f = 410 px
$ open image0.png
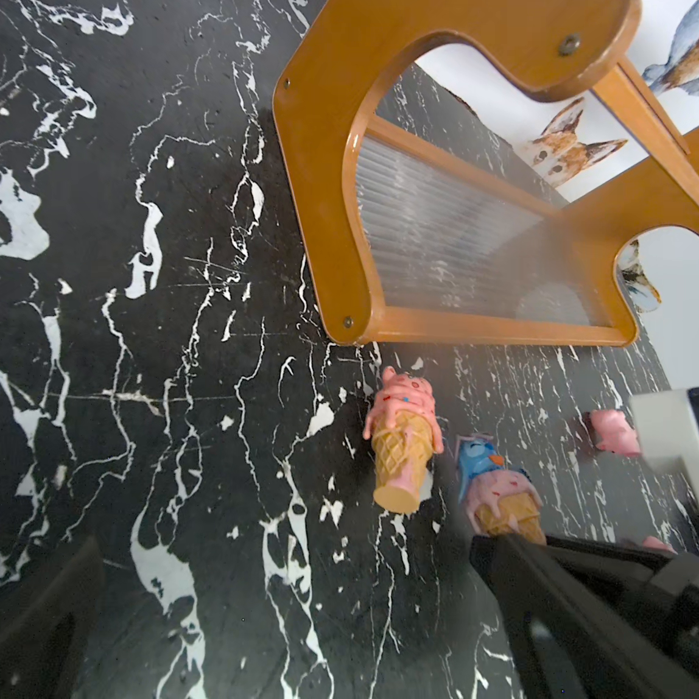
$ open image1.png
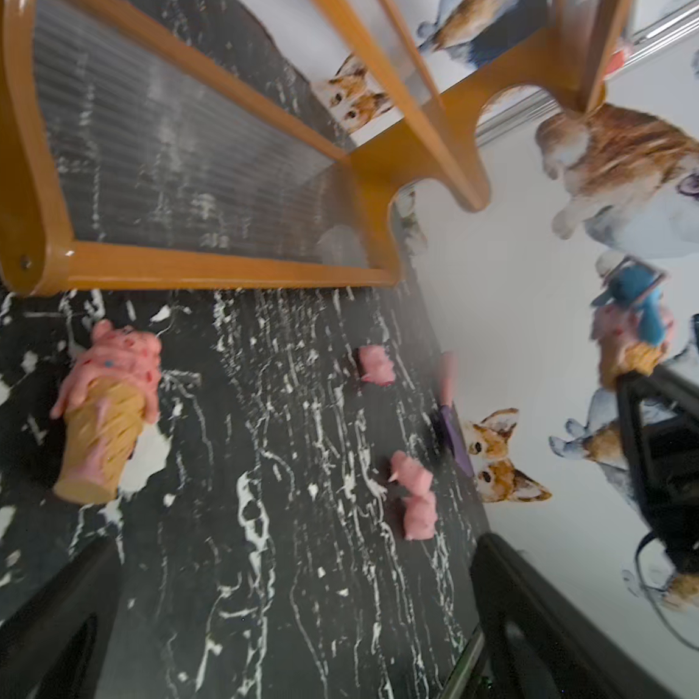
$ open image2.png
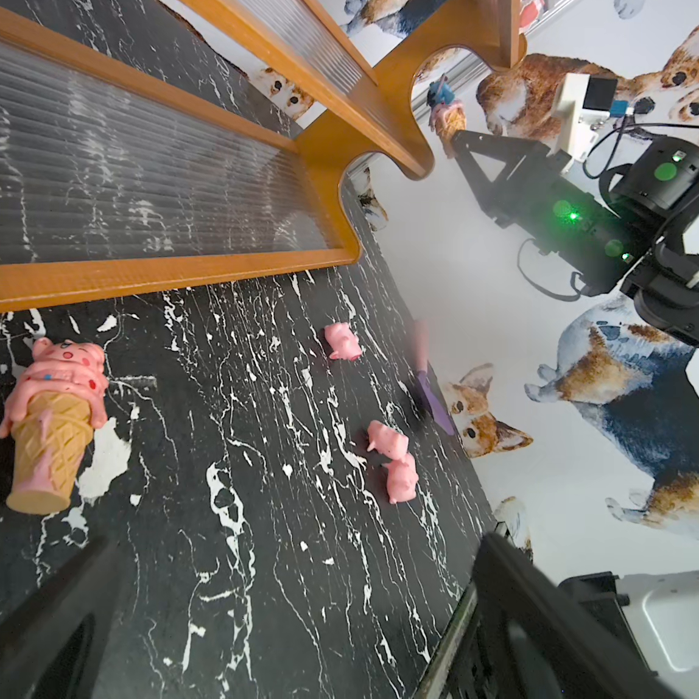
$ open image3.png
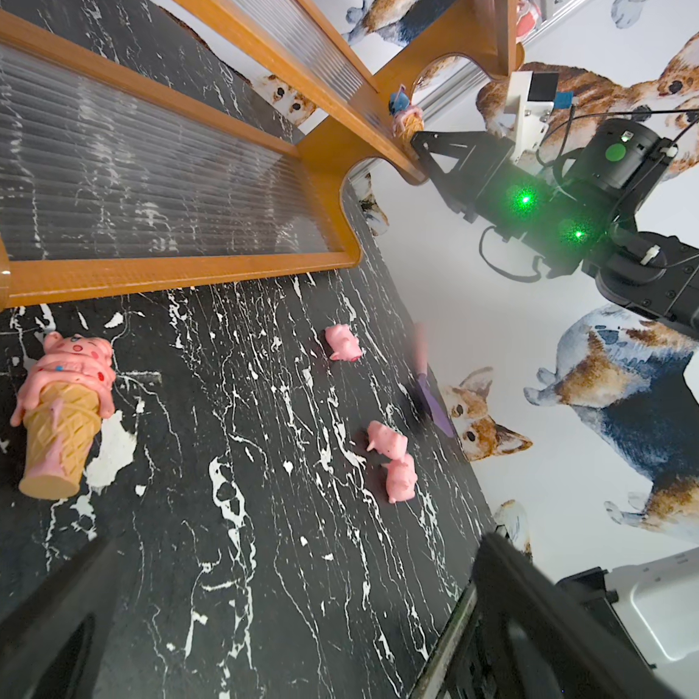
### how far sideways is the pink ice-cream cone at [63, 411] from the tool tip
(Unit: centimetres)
Around 10.0 centimetres to the left.

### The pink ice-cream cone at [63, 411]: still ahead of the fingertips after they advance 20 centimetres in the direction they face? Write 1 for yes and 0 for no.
0

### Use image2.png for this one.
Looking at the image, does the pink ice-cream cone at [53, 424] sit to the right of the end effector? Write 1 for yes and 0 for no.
0

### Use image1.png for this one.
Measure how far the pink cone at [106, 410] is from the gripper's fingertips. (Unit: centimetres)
Looks like 10.0 centimetres.

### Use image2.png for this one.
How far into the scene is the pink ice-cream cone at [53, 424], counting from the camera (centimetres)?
It's 16.6 centimetres away.

